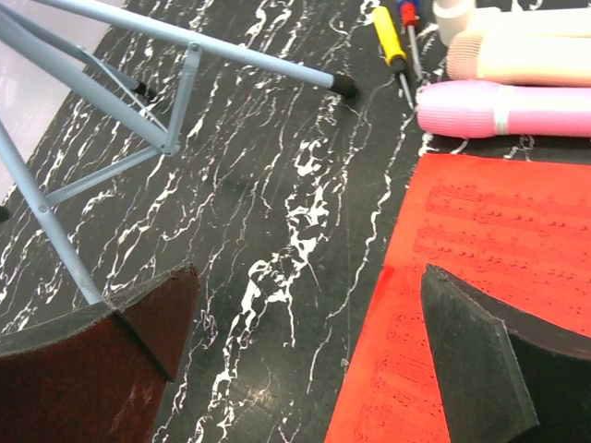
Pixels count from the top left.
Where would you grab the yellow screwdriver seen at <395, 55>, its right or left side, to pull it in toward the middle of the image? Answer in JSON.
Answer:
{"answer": "left"}
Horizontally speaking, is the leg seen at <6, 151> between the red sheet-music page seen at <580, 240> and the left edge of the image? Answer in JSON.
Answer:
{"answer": "yes"}
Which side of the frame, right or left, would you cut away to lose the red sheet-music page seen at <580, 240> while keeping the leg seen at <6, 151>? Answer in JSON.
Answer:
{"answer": "right"}
